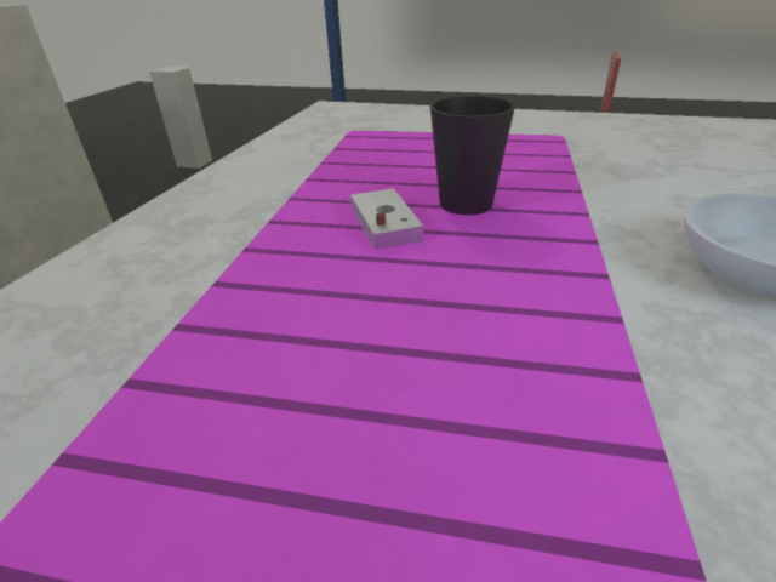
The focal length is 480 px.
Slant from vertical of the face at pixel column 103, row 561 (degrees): 90
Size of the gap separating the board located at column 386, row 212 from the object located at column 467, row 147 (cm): 3
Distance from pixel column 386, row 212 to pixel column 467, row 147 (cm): 8
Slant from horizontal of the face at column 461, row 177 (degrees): 83
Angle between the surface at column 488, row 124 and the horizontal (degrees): 83
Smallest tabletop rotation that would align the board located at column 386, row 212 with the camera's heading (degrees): 15
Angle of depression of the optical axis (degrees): 35
